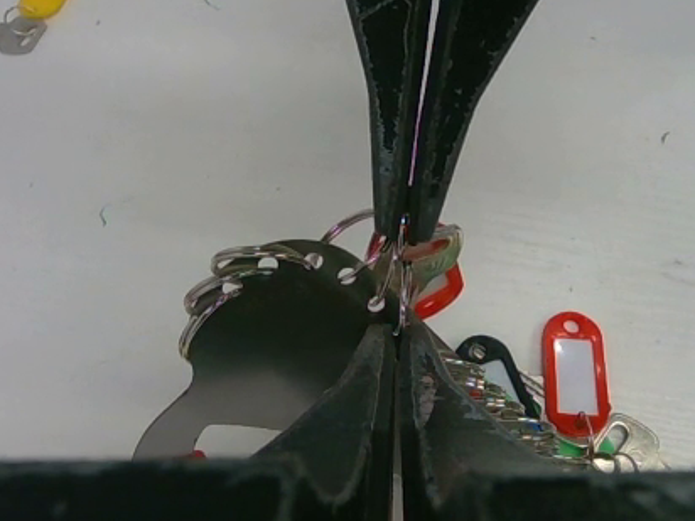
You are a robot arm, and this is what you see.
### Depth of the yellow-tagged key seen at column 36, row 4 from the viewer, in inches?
14.4

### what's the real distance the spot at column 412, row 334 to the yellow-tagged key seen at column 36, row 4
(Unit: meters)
0.331

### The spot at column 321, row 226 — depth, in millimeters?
279

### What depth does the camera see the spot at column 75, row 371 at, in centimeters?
26.1

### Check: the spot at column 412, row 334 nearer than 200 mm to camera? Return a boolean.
True

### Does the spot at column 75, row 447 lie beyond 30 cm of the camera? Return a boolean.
False

